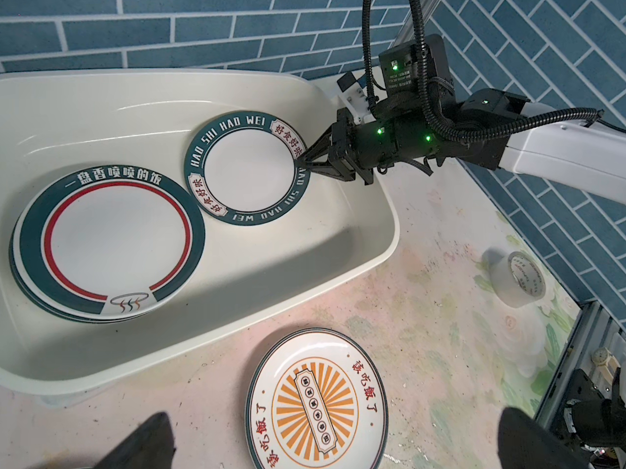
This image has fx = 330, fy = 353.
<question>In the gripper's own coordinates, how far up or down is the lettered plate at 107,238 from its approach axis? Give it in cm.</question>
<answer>8.7 centimeters down.</answer>
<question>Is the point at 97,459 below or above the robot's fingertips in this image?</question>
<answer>Below.</answer>
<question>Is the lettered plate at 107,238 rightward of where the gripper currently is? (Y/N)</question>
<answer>N.</answer>
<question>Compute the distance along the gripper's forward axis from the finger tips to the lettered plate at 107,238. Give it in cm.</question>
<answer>Approx. 27.8 centimeters.</answer>
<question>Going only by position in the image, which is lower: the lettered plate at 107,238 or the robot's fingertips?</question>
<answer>The robot's fingertips.</answer>
